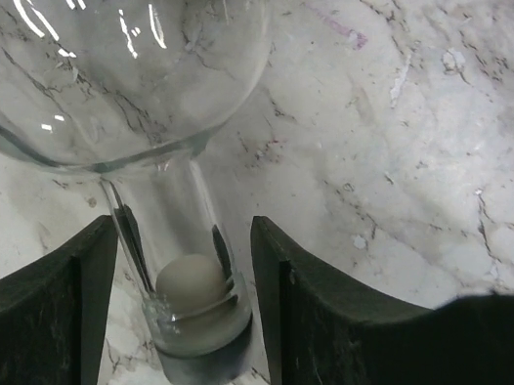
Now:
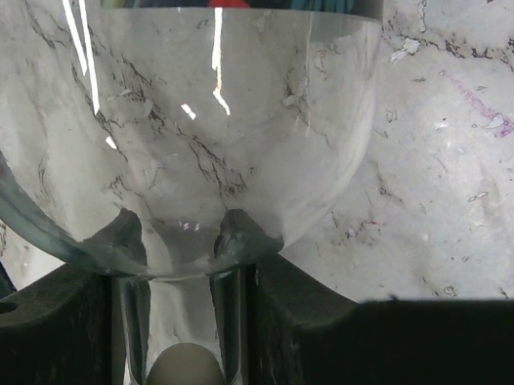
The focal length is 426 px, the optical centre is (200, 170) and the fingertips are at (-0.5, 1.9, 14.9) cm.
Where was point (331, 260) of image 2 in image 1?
[249, 182]
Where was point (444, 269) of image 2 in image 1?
[339, 169]
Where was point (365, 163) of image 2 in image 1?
[259, 91]
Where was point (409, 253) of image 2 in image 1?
[310, 162]
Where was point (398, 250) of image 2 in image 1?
[300, 161]
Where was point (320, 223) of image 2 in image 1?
[233, 150]
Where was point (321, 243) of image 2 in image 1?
[238, 169]
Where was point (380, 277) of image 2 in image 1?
[291, 187]
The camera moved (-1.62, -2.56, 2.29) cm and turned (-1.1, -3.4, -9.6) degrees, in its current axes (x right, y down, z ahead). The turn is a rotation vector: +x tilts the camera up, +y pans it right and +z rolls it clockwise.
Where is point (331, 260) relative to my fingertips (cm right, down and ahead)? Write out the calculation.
Same point in image 1: (249, 182)
Lens distortion: small
Corrected for the turn = (249, 182) rotated by (1.1, 3.4, 9.6) degrees = (273, 184)
Disparity in y = 184 − 260 = -76 px
Pixels from centre = 184 − 170 = 14 px
Depth = (focal length × move down − pixels from centre × move ahead) ÷ disparity = (426 × (-2.56) − 14 × 2.29) ÷ (-76) = (-1090.56 − 32.06) ÷ (-76) = -1122.62 ÷ (-76) = 14.8 cm
Right of the camera = (x − centre x) × depth ÷ focal length = (331 − 200) × 14.8 ÷ 426 = 4.6 cm
Down from the camera = (y − centre y) × depth ÷ focal length = (260 − 170) × 14.8 ÷ 426 = 3.1 cm
Offset = (right, down, depth) − fingertips = (4.6, 3.1, 14.8) − (-0.5, 1.9, 14.9) = (5.1, 1.2, -0.1) cm
Between the fingers? no
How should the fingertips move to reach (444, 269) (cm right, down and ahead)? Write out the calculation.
Same point in image 1: (339, 169)
Lens distortion: small
Corrected for the turn = (339, 169) rotated by (1.1, 3.4, 9.6) degrees = (366, 187)
Disparity in y = 187 − 269 = -82 px
Pixels from centre = 187 − 170 = 17 px
Depth = (focal length × move down − pixels from centre × move ahead) ÷ disparity = (426 × (-2.56) − 17 × 2.29) ÷ (-82) = (-1090.56 − 38.93) ÷ (-82) = -1129.49 ÷ (-82) = 13.8 cm
Right of the camera = (x − centre x) × depth ÷ focal length = (444 − 200) × 13.8 ÷ 426 = 7.9 cm
Down from the camera = (y − centre y) × depth ÷ focal length = (269 − 170) × 13.8 ÷ 426 = 3.2 cm
Offset = (right, down, depth) − fingertips = (7.9, 3.2, 13.8) − (-0.5, 1.9, 14.9) = (8.4, 1.3, -1.1) cm
Between the fingers? no
